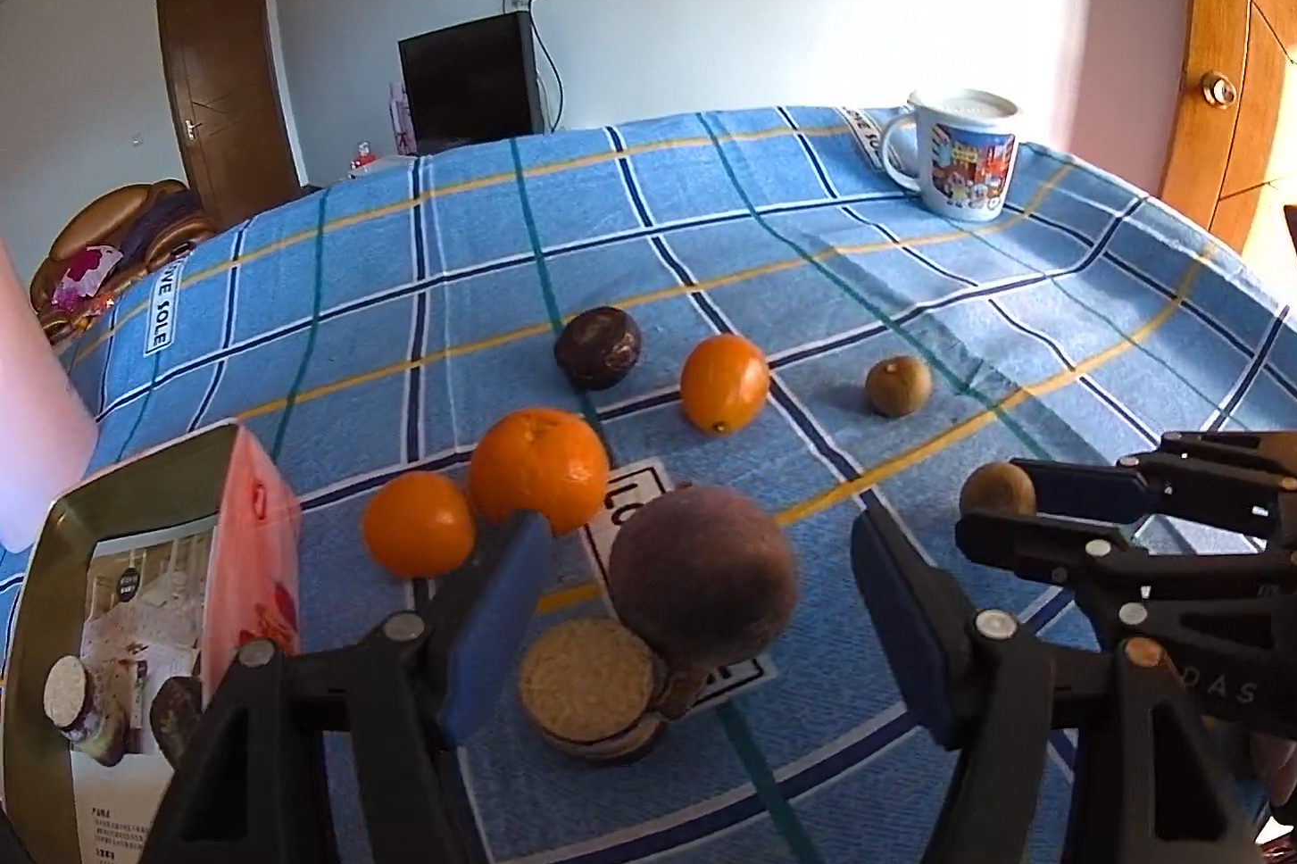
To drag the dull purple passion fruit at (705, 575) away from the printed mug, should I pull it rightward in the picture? no
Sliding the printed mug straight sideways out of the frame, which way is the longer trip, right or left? left
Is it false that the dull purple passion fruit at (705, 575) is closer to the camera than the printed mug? no
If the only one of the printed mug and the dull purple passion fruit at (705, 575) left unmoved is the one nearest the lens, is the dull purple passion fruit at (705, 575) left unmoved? yes
